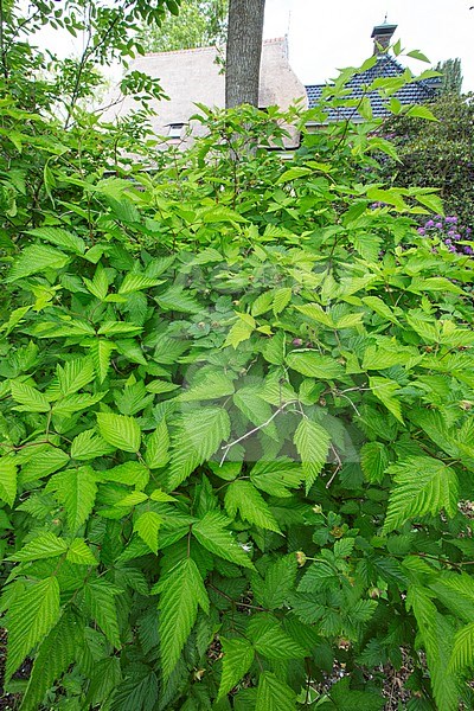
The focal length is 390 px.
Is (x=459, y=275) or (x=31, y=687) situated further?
(x=459, y=275)

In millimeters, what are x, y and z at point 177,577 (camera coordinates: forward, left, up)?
(661, 102, -379)

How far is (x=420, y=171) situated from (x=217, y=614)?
32.2 ft

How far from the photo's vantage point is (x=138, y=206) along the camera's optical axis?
1205 millimetres

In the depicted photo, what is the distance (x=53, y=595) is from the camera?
23.8 inches

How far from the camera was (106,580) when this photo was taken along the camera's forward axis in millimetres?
717

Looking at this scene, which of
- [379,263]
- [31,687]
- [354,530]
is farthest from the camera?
[379,263]

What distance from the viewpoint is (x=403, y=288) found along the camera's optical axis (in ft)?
3.56

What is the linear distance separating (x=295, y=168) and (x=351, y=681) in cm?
141

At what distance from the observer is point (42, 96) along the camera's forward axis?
190 centimetres

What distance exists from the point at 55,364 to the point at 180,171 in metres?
1.19

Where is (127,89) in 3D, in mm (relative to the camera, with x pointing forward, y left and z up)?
(2713, 767, 1863)

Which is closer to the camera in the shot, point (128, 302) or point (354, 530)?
point (354, 530)

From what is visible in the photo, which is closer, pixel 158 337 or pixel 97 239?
pixel 158 337

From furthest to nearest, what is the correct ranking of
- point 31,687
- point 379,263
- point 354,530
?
point 379,263
point 354,530
point 31,687

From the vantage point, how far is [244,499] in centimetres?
72

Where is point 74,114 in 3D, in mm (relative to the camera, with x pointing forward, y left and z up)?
(1743, 733, 1085)

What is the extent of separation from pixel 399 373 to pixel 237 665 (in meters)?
0.60

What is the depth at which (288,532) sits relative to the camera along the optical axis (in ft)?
2.92

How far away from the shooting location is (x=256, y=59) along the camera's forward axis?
12.4 feet

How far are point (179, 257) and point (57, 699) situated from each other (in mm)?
1753

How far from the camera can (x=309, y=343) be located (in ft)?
2.88

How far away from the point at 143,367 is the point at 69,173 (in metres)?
1.04
